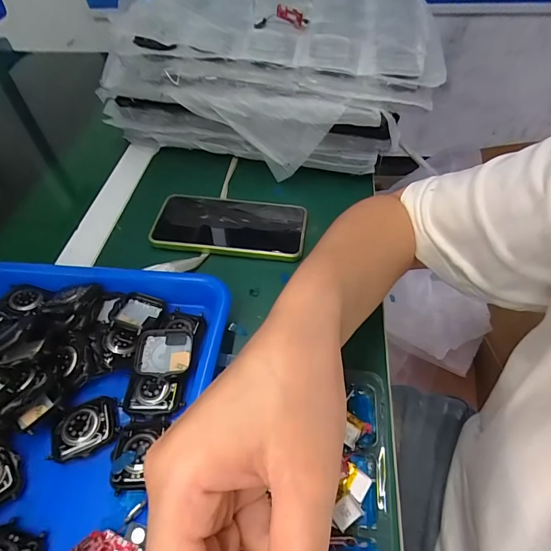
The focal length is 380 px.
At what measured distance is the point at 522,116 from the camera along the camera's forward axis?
40.53 inches

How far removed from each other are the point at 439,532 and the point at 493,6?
0.793 meters

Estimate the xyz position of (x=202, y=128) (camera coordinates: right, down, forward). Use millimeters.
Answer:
(-86, -174, 453)

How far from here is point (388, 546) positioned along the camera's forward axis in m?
0.236

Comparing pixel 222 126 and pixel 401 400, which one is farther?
pixel 401 400

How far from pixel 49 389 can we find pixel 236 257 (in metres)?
0.194

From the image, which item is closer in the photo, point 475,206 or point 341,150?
point 475,206

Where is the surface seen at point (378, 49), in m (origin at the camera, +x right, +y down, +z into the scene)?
(0.101, -0.221, 0.368)

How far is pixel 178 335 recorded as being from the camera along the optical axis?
0.995ft

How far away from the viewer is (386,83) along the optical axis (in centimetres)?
36.4

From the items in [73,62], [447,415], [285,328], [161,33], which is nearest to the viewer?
[285,328]

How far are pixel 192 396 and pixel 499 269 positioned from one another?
23.4 centimetres

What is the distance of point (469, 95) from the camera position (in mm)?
903

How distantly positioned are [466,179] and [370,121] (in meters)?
0.156

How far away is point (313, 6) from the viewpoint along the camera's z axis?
41.9cm

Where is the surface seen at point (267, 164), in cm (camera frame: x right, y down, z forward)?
(-0.9, -13.2, 45.0)

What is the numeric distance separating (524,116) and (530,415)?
110.5cm

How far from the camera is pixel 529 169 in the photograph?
22.6 centimetres

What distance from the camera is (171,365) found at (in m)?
0.294

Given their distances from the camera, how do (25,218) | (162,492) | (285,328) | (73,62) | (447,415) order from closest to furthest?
(162,492) < (285,328) < (447,415) < (73,62) < (25,218)

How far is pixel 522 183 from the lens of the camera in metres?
0.228

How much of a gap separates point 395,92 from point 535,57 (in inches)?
31.48

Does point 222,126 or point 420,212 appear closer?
point 420,212
